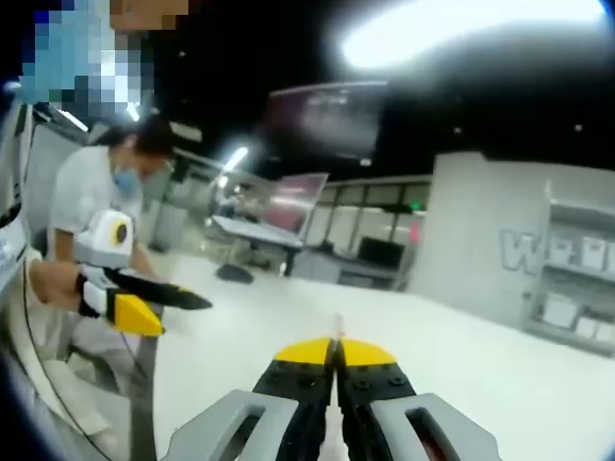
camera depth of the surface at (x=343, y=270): 2.4 m
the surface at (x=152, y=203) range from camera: 3.2 m
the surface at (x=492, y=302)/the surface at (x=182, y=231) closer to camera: the surface at (x=492, y=302)
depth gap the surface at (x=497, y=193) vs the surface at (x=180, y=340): 2.2 m
